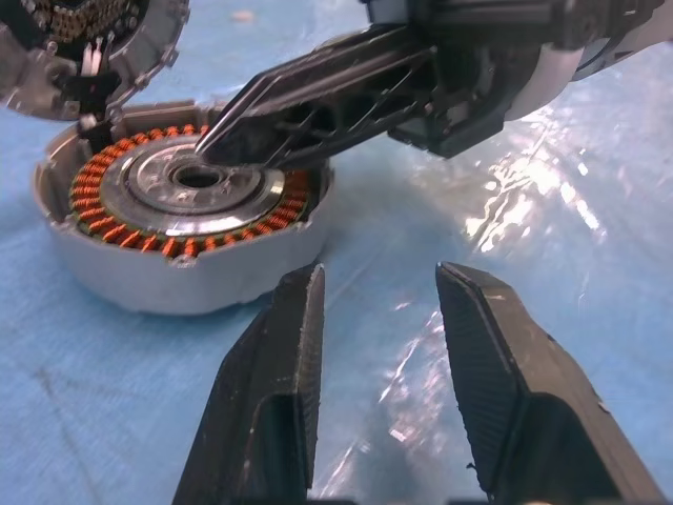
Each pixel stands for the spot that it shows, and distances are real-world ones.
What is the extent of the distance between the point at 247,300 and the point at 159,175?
51mm

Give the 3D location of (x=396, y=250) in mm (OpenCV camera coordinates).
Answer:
(24, -1, 167)

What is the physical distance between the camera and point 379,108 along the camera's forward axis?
0.396ft

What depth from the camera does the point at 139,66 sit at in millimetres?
152

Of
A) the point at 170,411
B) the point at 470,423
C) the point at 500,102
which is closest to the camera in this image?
the point at 470,423

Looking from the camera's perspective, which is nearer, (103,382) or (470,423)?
(470,423)

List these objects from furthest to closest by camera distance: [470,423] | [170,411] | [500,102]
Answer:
[500,102] > [170,411] > [470,423]

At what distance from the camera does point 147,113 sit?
156mm

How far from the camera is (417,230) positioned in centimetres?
17.8

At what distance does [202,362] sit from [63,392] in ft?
0.117

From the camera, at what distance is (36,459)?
0.316 ft

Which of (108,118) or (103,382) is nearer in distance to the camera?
(103,382)

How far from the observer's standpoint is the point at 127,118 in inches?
6.02

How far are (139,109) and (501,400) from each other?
156mm

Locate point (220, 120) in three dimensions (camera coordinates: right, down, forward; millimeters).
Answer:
(-33, -38, 118)

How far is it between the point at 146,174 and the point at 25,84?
0.135 feet

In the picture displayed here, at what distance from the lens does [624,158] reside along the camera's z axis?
9.95 inches

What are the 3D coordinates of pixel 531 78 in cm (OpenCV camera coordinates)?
(6.0, -5.4, 12.7)

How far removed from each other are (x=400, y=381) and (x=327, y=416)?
0.025 meters

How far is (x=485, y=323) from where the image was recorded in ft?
0.230

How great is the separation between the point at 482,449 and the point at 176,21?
171mm

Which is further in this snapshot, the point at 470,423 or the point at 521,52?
the point at 521,52

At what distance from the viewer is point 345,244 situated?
0.166 meters
